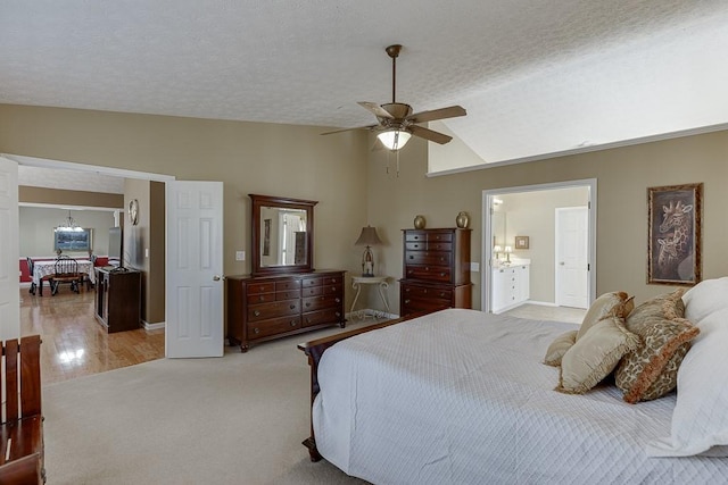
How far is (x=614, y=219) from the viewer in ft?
13.0

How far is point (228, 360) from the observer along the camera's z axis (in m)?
4.03

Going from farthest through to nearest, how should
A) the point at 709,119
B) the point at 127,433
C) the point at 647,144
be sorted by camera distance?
1. the point at 709,119
2. the point at 647,144
3. the point at 127,433

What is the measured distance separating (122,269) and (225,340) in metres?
2.29

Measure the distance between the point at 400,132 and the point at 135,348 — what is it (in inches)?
161

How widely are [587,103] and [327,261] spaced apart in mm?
4303

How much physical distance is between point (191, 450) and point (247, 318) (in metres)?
2.06

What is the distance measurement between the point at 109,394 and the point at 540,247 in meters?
7.35

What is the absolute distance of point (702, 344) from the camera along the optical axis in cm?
130

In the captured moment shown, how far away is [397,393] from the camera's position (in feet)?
5.64

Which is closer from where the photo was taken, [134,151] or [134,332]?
[134,151]

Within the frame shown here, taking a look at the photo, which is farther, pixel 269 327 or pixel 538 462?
pixel 269 327

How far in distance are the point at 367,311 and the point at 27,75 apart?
5049mm

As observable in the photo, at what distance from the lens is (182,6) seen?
85.7 inches

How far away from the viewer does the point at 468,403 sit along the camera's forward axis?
1507mm

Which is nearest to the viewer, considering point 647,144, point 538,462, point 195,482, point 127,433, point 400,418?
point 538,462

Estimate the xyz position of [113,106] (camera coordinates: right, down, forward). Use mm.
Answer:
(-2502, -1362, 3641)

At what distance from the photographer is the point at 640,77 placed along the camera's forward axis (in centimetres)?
420

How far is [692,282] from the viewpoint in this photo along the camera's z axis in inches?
138

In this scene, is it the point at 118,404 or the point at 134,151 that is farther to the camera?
the point at 134,151

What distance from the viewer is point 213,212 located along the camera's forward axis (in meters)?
4.20

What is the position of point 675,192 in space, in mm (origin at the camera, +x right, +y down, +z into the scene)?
(3059, -492, 3588)

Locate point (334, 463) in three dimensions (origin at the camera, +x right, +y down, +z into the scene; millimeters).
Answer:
(-159, 1214, 1997)
